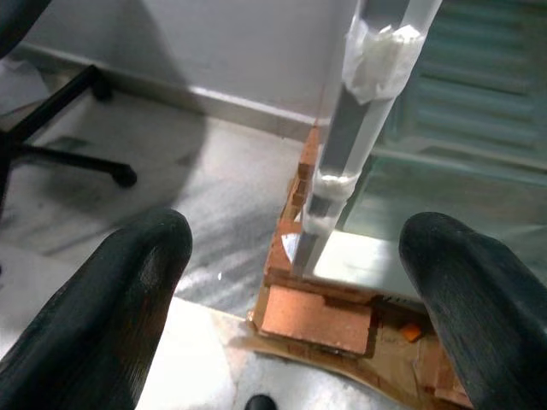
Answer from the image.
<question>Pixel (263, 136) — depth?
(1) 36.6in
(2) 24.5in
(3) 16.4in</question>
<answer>(1)</answer>
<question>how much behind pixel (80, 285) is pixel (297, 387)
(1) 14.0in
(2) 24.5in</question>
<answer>(2)</answer>
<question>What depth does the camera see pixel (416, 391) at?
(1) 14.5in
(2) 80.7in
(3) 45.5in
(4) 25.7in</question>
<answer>(4)</answer>
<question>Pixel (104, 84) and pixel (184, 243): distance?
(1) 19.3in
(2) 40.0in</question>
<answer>(2)</answer>
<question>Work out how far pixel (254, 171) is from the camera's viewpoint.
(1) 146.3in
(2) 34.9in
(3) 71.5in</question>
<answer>(2)</answer>
